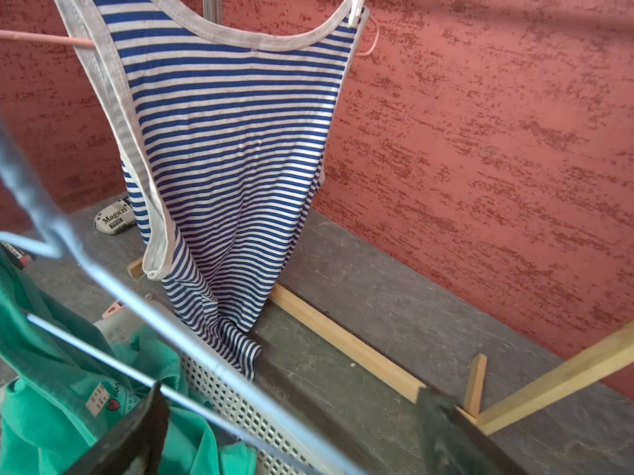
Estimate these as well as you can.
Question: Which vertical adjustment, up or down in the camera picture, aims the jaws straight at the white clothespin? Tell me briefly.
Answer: Up.

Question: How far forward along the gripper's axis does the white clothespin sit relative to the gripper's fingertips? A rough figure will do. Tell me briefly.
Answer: 34 centimetres ahead.

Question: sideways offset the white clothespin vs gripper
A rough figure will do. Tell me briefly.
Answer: Should be 7 centimetres to the right.

